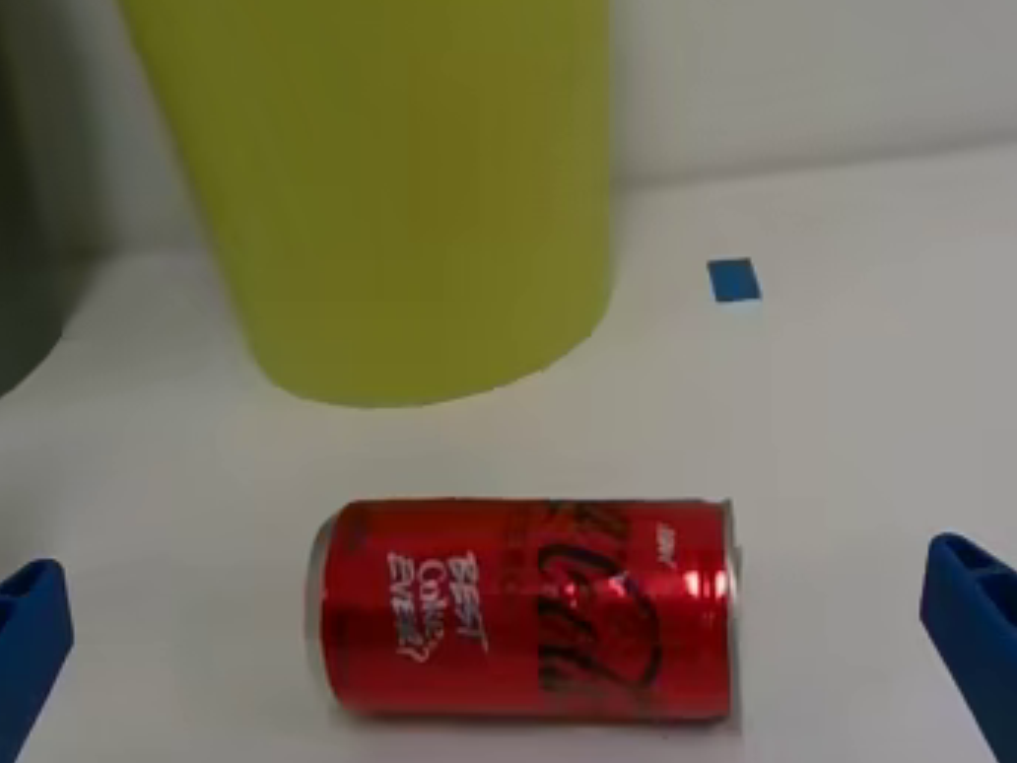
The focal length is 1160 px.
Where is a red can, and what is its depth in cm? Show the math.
Position in the image: (391, 607)
Opposite edges: (308, 610), (737, 610)
Size in the image = 737 − 308 = 429 px
Physical size ≈ 10.3 cm
Distance from the camera = focal length × physical size ÷ size in the image = 1160 × 10.3 ÷ 429 = 27.9 cm
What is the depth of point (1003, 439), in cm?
37.4
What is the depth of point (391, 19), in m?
0.362
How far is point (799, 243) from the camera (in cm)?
51.2
